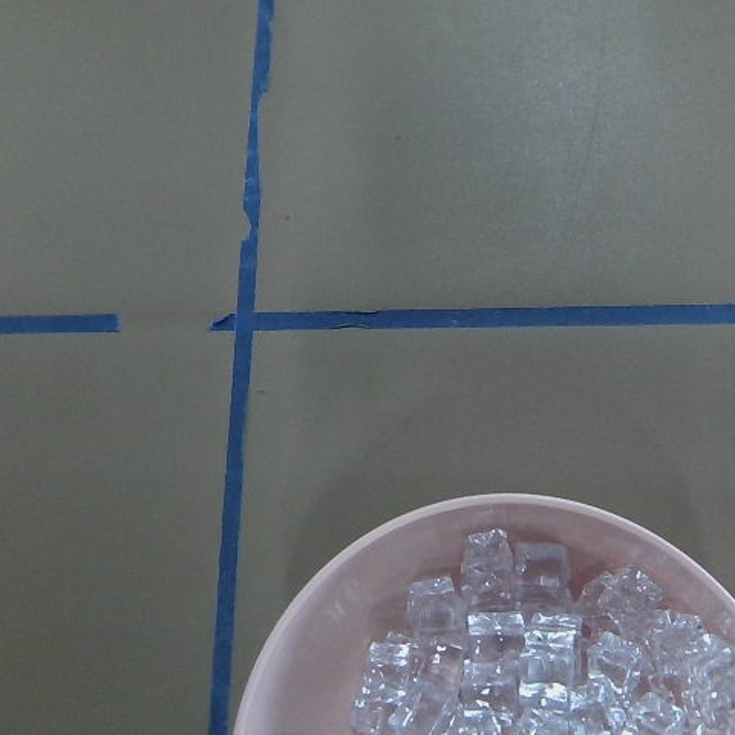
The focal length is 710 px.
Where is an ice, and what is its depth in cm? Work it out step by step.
Position in the image: (487, 559)
Endpoints: (461, 569), (512, 569)
Apparent size = 512 − 461 = 51 px
Real size ≈ 2.2 cm
Distance from the camera = focal length × real size ÷ apparent size = 710 × 2.2 ÷ 51 = 30.6 cm
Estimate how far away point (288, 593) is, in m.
0.36
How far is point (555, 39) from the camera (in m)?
0.39
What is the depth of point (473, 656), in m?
0.30
